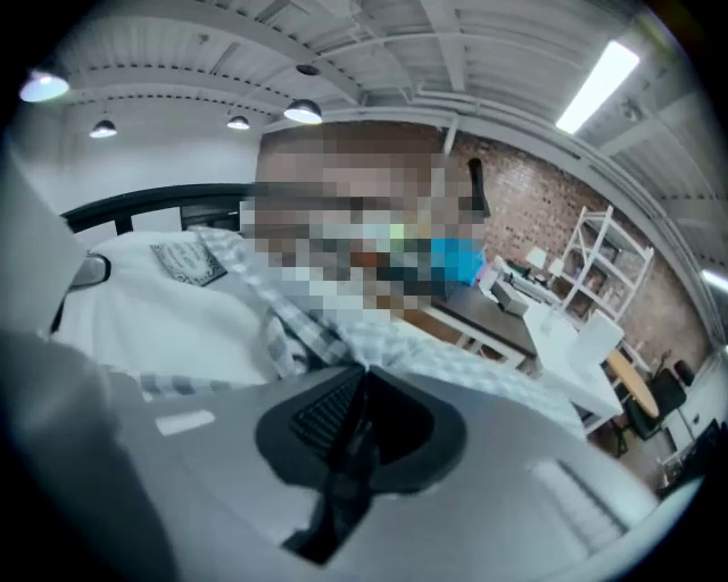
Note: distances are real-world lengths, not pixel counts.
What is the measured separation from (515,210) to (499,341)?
7.877ft

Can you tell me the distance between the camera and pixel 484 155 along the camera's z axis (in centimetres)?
180.4

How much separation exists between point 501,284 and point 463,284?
8.20 inches

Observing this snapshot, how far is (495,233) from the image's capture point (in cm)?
206.5

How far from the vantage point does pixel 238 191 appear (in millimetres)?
580

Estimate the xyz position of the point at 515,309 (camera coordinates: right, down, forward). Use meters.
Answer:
(0.686, 0.122, 0.636)

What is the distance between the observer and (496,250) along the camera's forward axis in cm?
211.4

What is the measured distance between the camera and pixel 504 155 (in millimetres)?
1654

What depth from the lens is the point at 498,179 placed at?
1.815 meters

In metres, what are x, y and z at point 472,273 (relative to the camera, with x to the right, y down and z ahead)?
(0.543, -0.050, 0.795)

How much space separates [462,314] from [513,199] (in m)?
2.451

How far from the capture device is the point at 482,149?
178.4 cm

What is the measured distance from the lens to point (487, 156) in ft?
5.865
